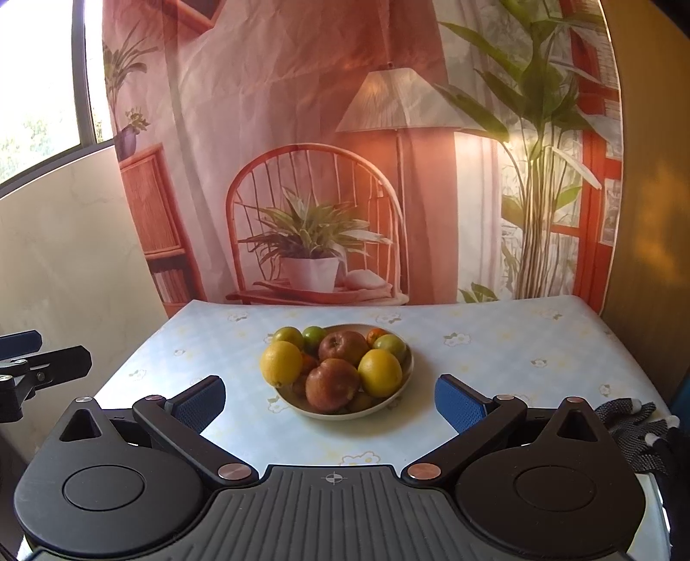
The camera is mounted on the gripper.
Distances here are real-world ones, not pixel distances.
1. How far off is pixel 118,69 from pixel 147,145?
0.266 m
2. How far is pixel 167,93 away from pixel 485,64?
0.686 m
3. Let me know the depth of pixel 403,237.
0.640 m
